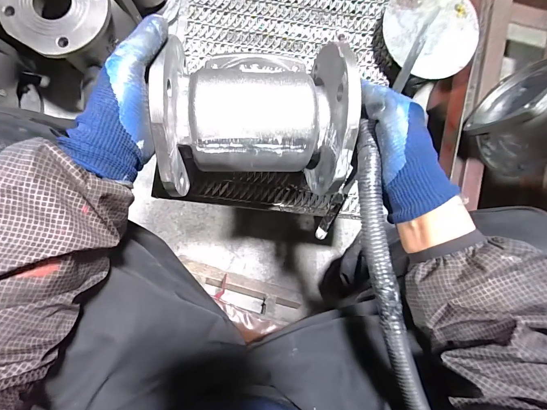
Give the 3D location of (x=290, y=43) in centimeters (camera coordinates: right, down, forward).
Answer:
(2.9, -29.1, 48.2)

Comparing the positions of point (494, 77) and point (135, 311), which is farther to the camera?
point (494, 77)

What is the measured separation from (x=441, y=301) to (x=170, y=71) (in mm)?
317

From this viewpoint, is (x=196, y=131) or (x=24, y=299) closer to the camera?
(x=24, y=299)

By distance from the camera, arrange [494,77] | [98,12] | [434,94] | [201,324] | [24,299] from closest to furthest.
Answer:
[24,299] < [201,324] < [98,12] < [494,77] < [434,94]

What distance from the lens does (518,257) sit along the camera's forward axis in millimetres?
221

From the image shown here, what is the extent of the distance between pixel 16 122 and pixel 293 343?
0.354 meters

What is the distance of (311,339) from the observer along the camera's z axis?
329 millimetres

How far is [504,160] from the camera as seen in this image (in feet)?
1.946

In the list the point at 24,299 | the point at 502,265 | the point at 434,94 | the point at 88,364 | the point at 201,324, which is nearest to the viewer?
the point at 24,299

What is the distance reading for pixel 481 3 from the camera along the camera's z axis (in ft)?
1.897

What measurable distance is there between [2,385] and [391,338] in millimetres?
287

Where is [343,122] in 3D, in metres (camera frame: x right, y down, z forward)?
(0.068, -0.082, 0.271)

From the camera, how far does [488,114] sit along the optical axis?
0.594m

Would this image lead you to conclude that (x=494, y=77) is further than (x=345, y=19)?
Yes

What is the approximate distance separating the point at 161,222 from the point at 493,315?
0.605 meters

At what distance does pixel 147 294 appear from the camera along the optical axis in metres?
0.281

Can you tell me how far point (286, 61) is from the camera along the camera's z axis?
386 mm

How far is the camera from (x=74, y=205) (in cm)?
19.9

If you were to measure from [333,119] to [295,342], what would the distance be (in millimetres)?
255

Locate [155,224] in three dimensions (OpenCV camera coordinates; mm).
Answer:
(-283, 45, 639)

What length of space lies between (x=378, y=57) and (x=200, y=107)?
1.271 feet

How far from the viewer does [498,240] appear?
0.789ft
